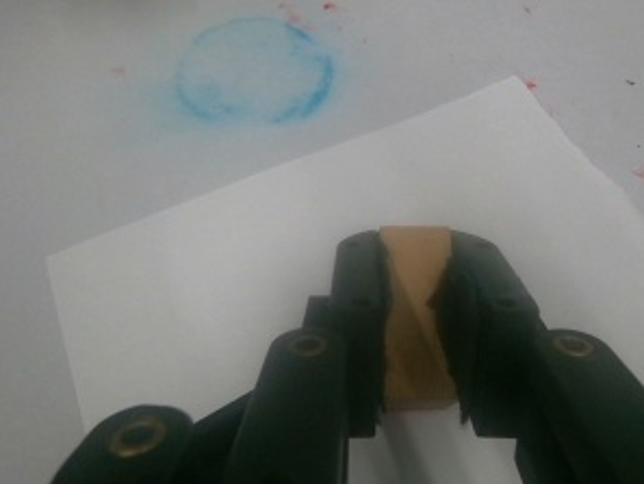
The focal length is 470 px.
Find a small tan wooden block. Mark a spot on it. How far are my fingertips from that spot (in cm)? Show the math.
Where the fingertips would meet: at (411, 287), depth ≈ 11.2 cm
Small tan wooden block: at (415, 326), depth ≈ 9.1 cm
Ahead = object depth - fingertip depth = 9.1 - 11.2 = -2.1 cm
Right of the fingertips ≈ -0.1 cm
Down from the fingertips ≈ 0.6 cm
Distance = √(ahead² + right² + down²) = √((-2.1)² + (-0.1)² + 0.6²) = 2.2 cm
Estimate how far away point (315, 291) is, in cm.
11.7
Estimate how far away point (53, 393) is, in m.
0.107
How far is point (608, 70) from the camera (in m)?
0.149
